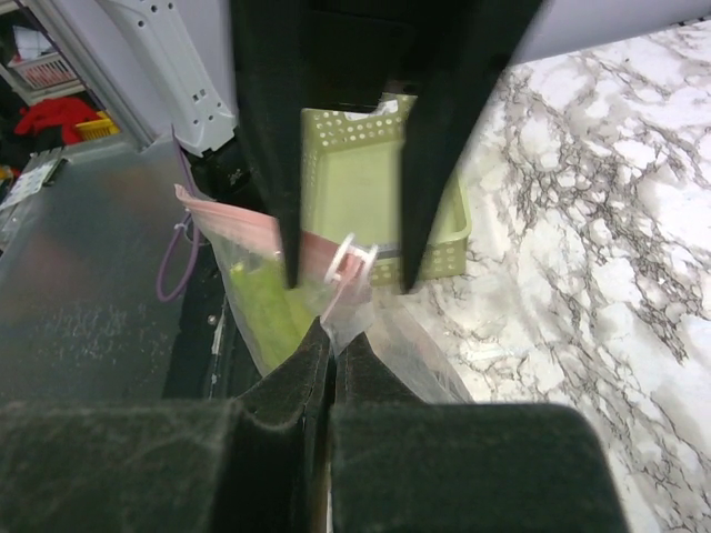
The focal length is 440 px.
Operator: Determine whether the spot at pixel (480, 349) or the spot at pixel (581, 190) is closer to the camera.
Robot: spot at pixel (480, 349)
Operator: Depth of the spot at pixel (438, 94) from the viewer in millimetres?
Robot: 141
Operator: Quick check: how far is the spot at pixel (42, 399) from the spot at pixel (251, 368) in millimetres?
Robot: 279
